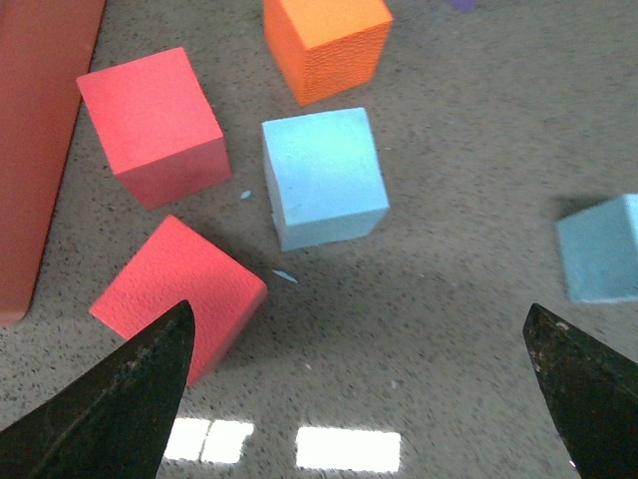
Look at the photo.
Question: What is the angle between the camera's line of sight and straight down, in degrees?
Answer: 17

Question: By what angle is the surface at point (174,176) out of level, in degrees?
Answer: 90

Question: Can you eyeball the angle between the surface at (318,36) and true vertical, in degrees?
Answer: 87

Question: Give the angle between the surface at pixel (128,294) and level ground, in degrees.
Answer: 2

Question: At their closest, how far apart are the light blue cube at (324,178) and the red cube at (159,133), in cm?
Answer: 2.1

